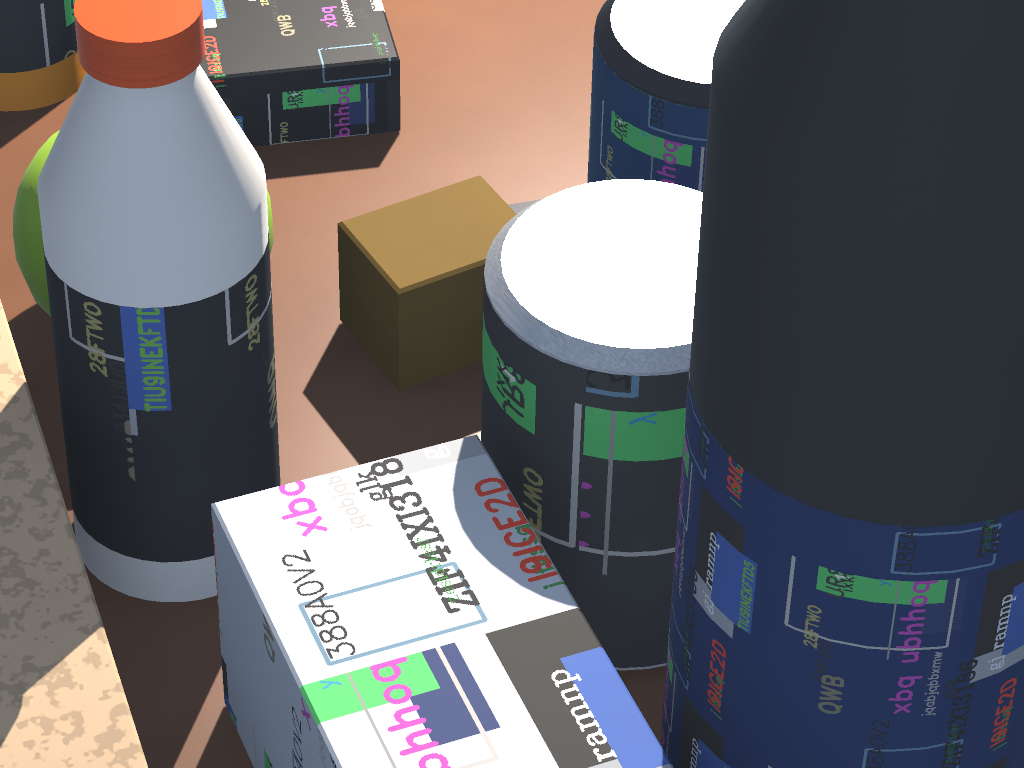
Between the bottle at (157, 300) and the block at (420, 279), the more distant from the lens is the block.
Pixel (68, 382) lies at a distance from the block at (420, 279) of about 12 centimetres.
Pixel (663, 636) is at a depth of 76 centimetres.
Of pixel (478, 512) and pixel (761, 553), the more distant from the viewpoint is pixel (478, 512).
Seen from the camera, pixel (964, 638) lies at a depth of 61 centimetres.
The image puts pixel (597, 647) at a depth of 68 centimetres.
Ranking pixel (68, 382) and pixel (283, 217) by depth, the farther comes out as pixel (283, 217).
